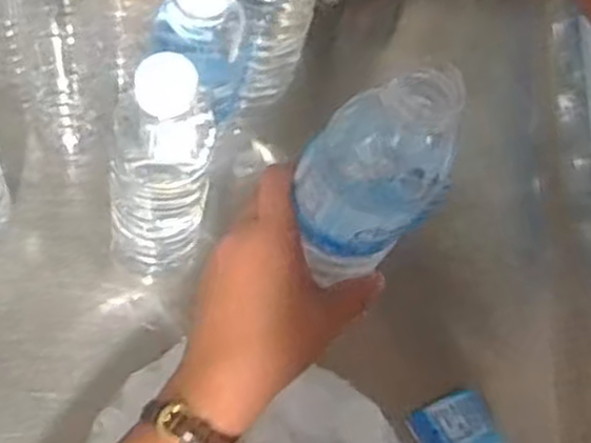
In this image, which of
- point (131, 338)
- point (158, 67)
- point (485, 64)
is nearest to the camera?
point (158, 67)

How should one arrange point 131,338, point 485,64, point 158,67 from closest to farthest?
1. point 158,67
2. point 131,338
3. point 485,64

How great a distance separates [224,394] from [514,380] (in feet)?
1.03

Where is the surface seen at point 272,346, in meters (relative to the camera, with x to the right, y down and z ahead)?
(-0.013, 0.063, 0.406)

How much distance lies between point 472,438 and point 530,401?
7.4 centimetres

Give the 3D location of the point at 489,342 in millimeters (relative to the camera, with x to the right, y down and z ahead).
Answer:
(142, 95, 666)

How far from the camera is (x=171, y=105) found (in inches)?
16.06

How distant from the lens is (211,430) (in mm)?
383

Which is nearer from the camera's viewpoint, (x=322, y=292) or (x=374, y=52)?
(x=322, y=292)

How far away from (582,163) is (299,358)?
347mm

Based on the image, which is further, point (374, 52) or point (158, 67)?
point (374, 52)

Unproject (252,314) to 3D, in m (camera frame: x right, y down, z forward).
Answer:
(-0.022, 0.046, 0.406)

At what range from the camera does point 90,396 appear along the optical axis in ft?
1.78

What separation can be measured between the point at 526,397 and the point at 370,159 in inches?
12.30

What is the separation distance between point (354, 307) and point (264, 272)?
0.06m

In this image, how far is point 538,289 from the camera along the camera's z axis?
656 mm

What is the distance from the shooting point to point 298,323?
16.36 inches

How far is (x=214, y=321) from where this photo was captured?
0.41 meters

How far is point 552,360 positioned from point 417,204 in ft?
0.89

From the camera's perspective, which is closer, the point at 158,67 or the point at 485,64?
the point at 158,67

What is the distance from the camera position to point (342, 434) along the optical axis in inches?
20.62

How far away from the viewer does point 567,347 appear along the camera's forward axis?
0.63 metres

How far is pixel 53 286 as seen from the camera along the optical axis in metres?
0.57
